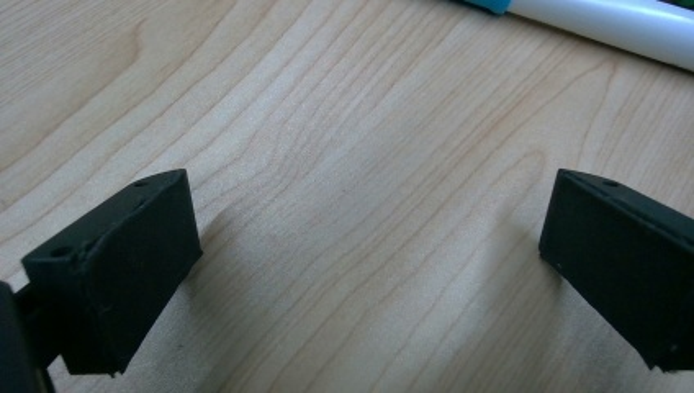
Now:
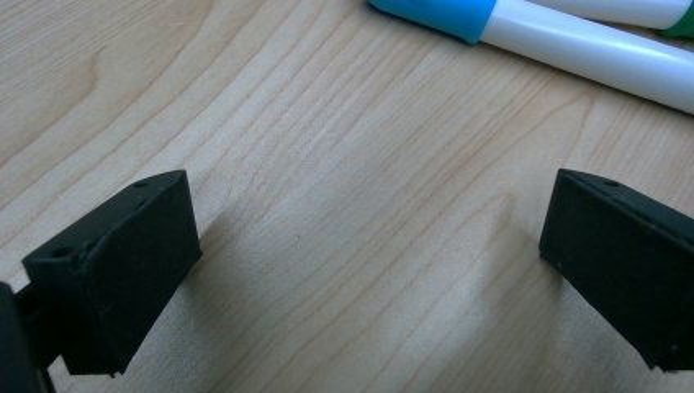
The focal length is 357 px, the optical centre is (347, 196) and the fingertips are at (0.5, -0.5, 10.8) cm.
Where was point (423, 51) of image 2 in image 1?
[451, 22]
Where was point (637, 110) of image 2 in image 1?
[658, 74]
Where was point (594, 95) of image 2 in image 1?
[617, 61]
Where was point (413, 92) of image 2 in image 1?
[444, 60]
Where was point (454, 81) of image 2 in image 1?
[483, 49]
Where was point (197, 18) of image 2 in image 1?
out of view
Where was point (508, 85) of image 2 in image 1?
[534, 53]
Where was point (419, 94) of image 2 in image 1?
[450, 61]
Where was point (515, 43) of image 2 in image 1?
[541, 12]
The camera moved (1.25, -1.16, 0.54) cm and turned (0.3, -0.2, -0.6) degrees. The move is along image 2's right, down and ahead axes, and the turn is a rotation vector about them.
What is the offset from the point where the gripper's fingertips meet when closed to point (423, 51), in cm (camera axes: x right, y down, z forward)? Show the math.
Same point in image 1: (451, 22)
Lens distortion: small
With the camera's turn undone = (451, 22) rotated by (-0.3, 0.2, 0.6) degrees = (454, 25)
Disparity in x = 454 - 423 = 31 px
Pixels from centre = 454 - 347 = 107 px
Depth = (focal length * move right - pixels from centre * move ahead) / disparity = (357 * 1.25 - 107 * 0.54) / 31 = (446.25 - 57.78) / 31 = 388.47 / 31 = 12.5 cm
Right of the camera = (x - centre x) * depth / focal length = (423 - 347) * 12.5 / 357 = 2.7 cm
Down from the camera = (y - centre y) * depth / focal length = (51 - 196) * 12.5 / 357 = -5.1 cm
From the fingertips = (right, down, depth) - fingertips = (2.7, -5.1, 12.5) - (0.5, -0.5, 10.8) = (2.2, -4.6, 1.7) cm
Would the fingertips close on that exact spot? no
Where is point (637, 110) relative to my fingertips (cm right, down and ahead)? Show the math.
Same point in image 1: (658, 74)
Lens distortion: small
With the camera's turn undone = (658, 74) rotated by (-0.3, 0.2, 0.6) degrees = (661, 79)
Disparity in y = 79 - 110 = -31 px
Pixels from centre = 79 - 196 = -117 px
Depth = (focal length * move down - pixels from centre * move ahead) / disparity = (357 * (-1.16) - (-117) * 0.54) / (-31) = (-414.12 - (-63.18)) / (-31) = -350.94 / (-31) = 11.3 cm
Right of the camera = (x - centre x) * depth / focal length = (637 - 347) * 11.3 / 357 = 9.2 cm
Down from the camera = (y - centre y) * depth / focal length = (110 - 196) * 11.3 / 357 = -2.7 cm
From the fingertips = (right, down, depth) - fingertips = (9.2, -2.7, 11.3) - (0.5, -0.5, 10.8) = (8.7, -2.2, 0.5) cm
Would the fingertips close on that exact spot? no
